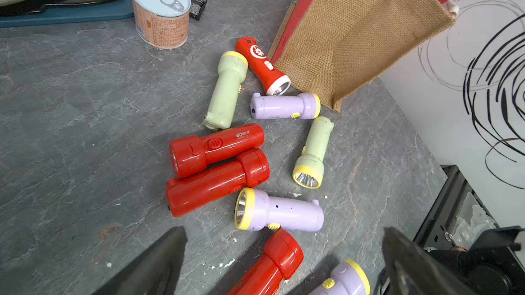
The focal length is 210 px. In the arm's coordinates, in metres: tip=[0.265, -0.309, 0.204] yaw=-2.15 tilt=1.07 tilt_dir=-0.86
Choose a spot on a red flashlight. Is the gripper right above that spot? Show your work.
Red flashlight: pixel (195, 151)
Going straight down, the gripper lands at: (212, 242)
Error right in the image ≈ -0.041 m
Error up in the image ≈ 0.085 m
Image right, in the arm's axes = (cos(yaw), sin(yaw)) = (cos(-2.15), sin(-2.15)) = (-0.547, -0.837)
Image up, in the arm's axes = (-sin(yaw), cos(yaw)) = (0.837, -0.547)
Move = error right × image right + error up × image up = -0.041 × (-0.547, -0.837) + 0.085 × (0.837, -0.547) = (0.094, -0.012) m
Target = tip + move = (0.265, -0.309) + (0.094, -0.012) = (0.359, -0.321) m
Length of the move = √(0.094² + (-0.012)²) = 0.095 m
Lined up (within 0.02 m)? 0.095 ≥ 0.02, so no
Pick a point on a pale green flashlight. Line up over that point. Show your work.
Pale green flashlight: pixel (311, 164)
Going straight down, the gripper lands at: (212, 242)
Error right in the image ≈ 0.120 m
Error up in the image ≈ 0.094 m
Image right, in the arm's axes = (cos(yaw), sin(yaw)) = (cos(-2.15), sin(-2.15)) = (-0.547, -0.837)
Image up, in the arm's axes = (-sin(yaw), cos(yaw)) = (0.837, -0.547)
Move = error right × image right + error up × image up = 0.120 × (-0.547, -0.837) + 0.094 × (0.837, -0.547) = (0.013, -0.152) m
Target = tip + move = (0.265, -0.309) + (0.013, -0.152) = (0.278, -0.461) m
Length of the move = √(0.013² + (-0.152)²) = 0.153 m
Lined up already (within 0.02 m)? 0.153 ≥ 0.02, so no
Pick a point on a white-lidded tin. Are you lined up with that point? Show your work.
White-lidded tin: pixel (162, 2)
Going straight down, the gripper lands at: (212, 242)
Error right in the image ≈ -0.125 m
Error up in the image ≈ 0.273 m
Image right, in the arm's axes = (cos(yaw), sin(yaw)) = (cos(-2.15), sin(-2.15)) = (-0.547, -0.837)
Image up, in the arm's axes = (-sin(yaw), cos(yaw)) = (0.837, -0.547)
Move = error right × image right + error up × image up = -0.125 × (-0.547, -0.837) + 0.273 × (0.837, -0.547) = (0.297, -0.045) m
Target = tip + move = (0.265, -0.309) + (0.297, -0.045) = (0.562, -0.354) m
Length of the move = √(0.297² + (-0.045)²) = 0.300 m
Lined up (within 0.02 m)? 0.300 ≥ 0.02, so no
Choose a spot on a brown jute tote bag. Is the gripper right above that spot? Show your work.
Brown jute tote bag: pixel (372, 11)
Going straight down, the gripper lands at: (212, 242)
Error right in the image ≈ 0.153 m
Error up in the image ≈ 0.274 m
Image right, in the arm's axes = (cos(yaw), sin(yaw)) = (cos(-2.15), sin(-2.15)) = (-0.547, -0.837)
Image up, in the arm's axes = (-sin(yaw), cos(yaw)) = (0.837, -0.547)
Move = error right × image right + error up × image up = 0.153 × (-0.547, -0.837) + 0.274 × (0.837, -0.547) = (0.146, -0.278) m
Target = tip + move = (0.265, -0.309) + (0.146, -0.278) = (0.411, -0.587) m
Length of the move = √(0.146² + (-0.278)²) = 0.314 m
Lined up (within 0.02 m)? 0.314 ≥ 0.02, so no
